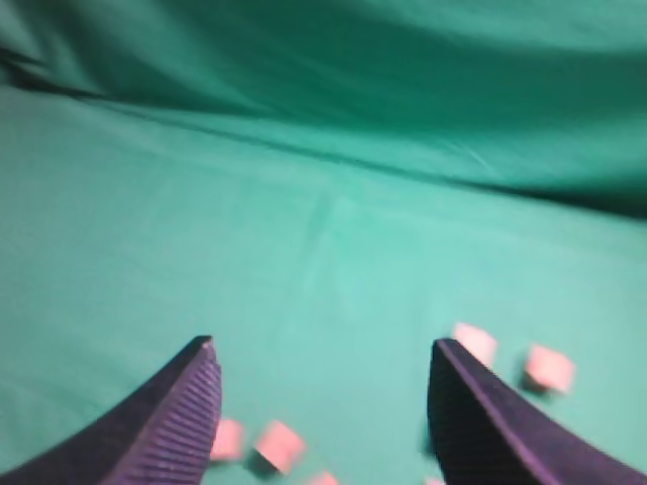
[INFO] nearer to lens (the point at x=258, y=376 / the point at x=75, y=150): The point at x=258, y=376
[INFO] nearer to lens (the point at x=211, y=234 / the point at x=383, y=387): The point at x=383, y=387
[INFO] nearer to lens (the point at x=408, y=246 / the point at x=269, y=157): The point at x=408, y=246
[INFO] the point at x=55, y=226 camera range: 0.642 meters
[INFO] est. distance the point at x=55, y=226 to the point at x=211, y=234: 0.209 meters
